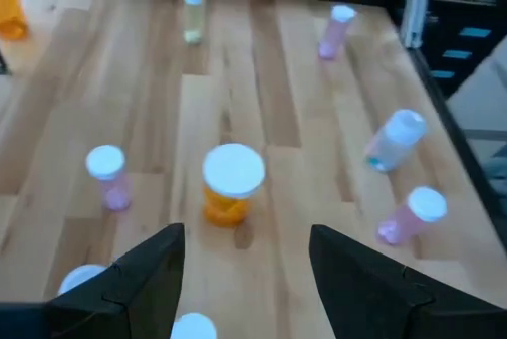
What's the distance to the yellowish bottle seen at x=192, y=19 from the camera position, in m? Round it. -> ~0.39m
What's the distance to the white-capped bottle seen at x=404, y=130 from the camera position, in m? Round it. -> ~0.29m
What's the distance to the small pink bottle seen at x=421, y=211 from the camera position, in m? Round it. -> ~0.24m
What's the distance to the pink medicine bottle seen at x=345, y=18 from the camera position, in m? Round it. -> ~0.38m
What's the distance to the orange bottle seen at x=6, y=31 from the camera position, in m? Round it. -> ~0.38m
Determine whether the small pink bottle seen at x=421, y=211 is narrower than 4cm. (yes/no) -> yes
